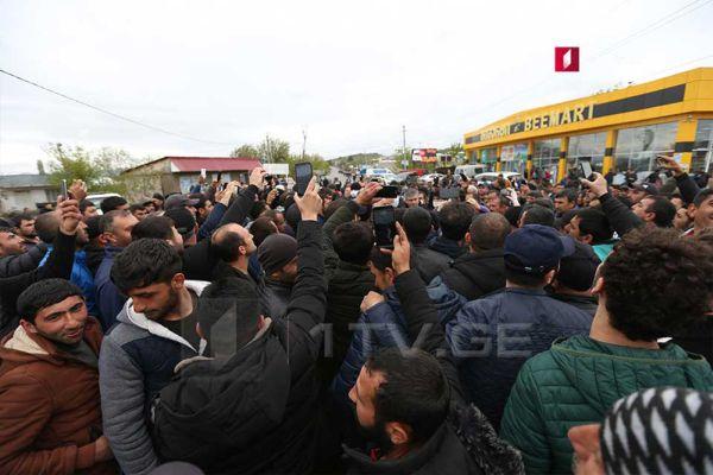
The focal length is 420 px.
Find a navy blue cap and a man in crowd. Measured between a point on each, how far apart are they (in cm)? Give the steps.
Navy blue cap: pixel (536, 248), depth ≈ 144.5 cm
Man in crowd: pixel (512, 320), depth ≈ 142.9 cm
Difference across the image ≈ 25.8 cm
Depth difference = 144.5 - 142.9 = 1.6 cm
Distance = sqrt(difference across the image^2 + depth difference^2) = sqrt(25.8^2 + 1.6^2) = 25.8 cm
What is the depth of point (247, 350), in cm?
117.1
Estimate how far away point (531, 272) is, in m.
1.44
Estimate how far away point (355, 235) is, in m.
1.85
